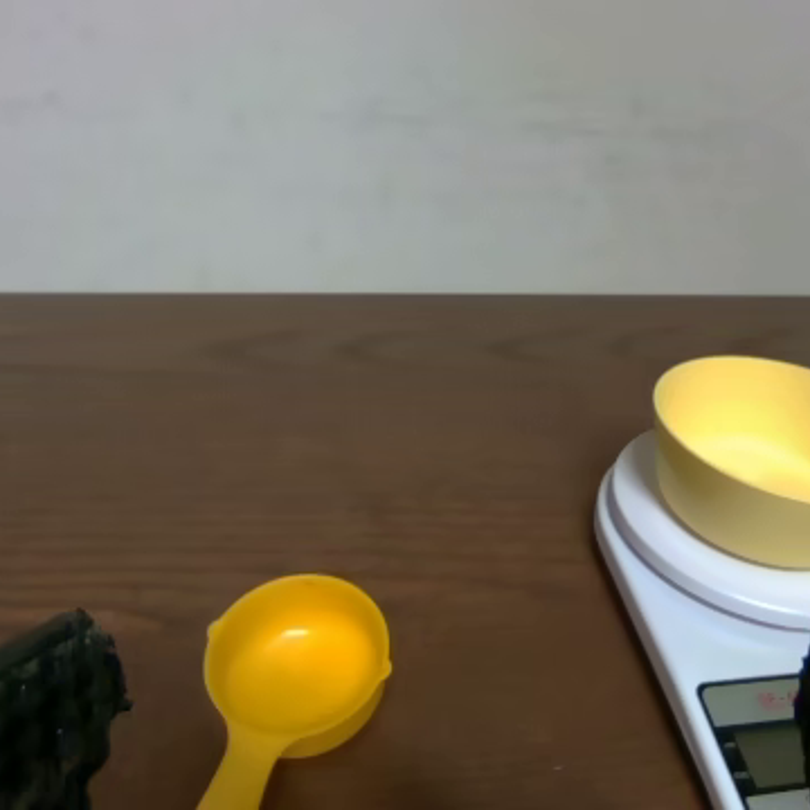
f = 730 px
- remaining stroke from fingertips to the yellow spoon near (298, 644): 14.4 cm
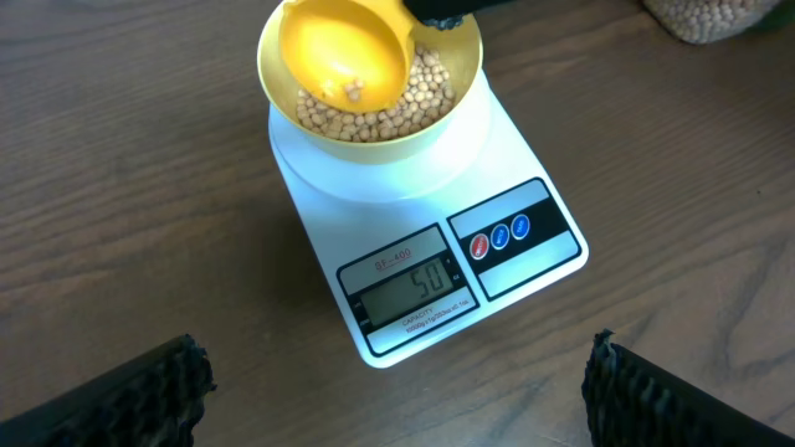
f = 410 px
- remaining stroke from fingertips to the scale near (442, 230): 14.6 cm
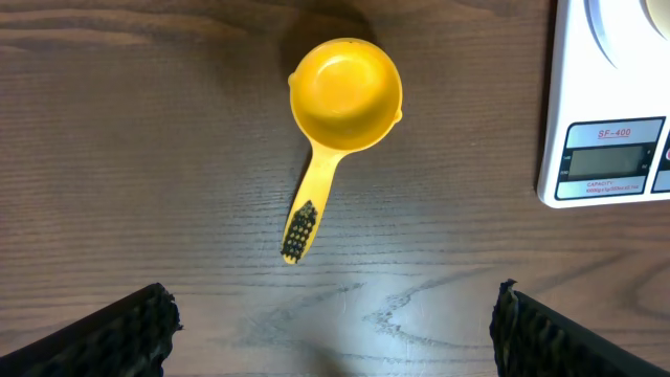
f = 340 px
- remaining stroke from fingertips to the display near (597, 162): 14.5 cm
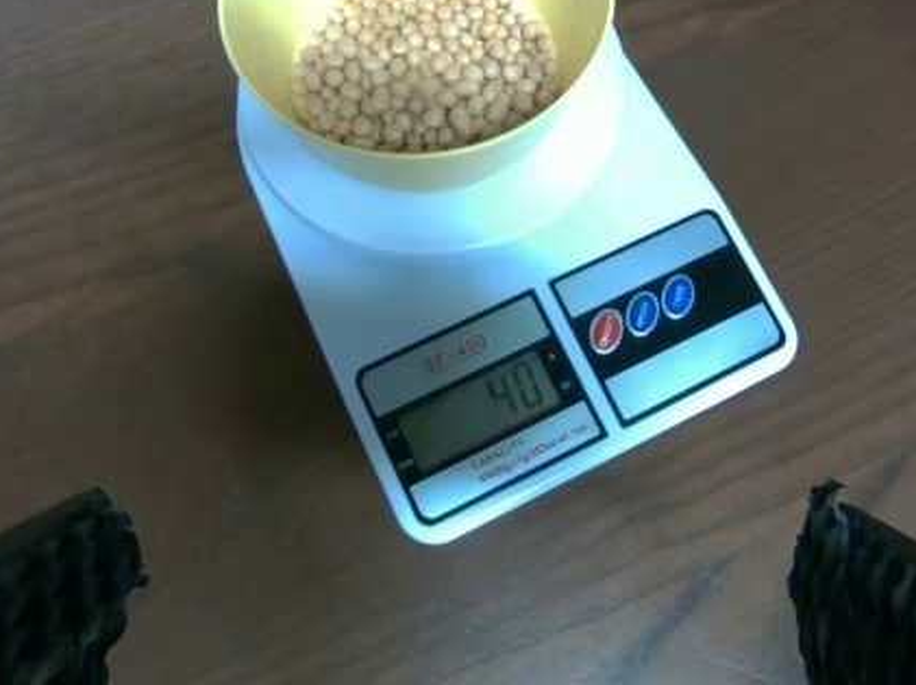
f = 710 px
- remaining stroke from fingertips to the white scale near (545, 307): 14.5 cm
